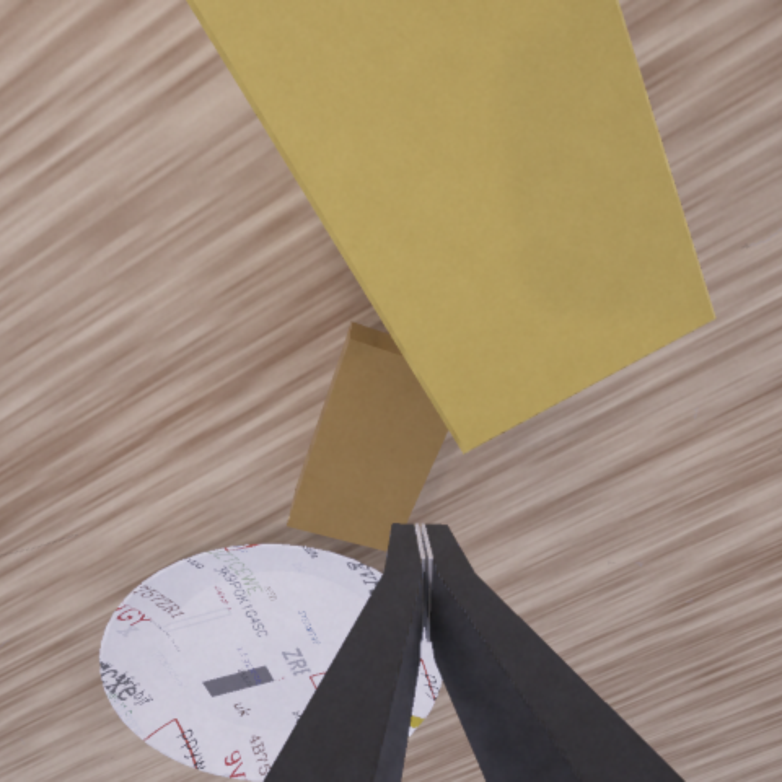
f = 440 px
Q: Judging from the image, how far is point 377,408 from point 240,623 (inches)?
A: 5.7
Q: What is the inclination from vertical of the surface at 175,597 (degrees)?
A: 68
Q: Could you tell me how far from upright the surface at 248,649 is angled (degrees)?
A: 90
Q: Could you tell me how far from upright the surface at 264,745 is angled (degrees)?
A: 68
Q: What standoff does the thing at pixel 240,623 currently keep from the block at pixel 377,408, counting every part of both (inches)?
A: 0.7
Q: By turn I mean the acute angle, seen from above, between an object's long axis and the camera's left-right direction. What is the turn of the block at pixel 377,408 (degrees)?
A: 70
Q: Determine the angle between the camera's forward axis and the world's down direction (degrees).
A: 22
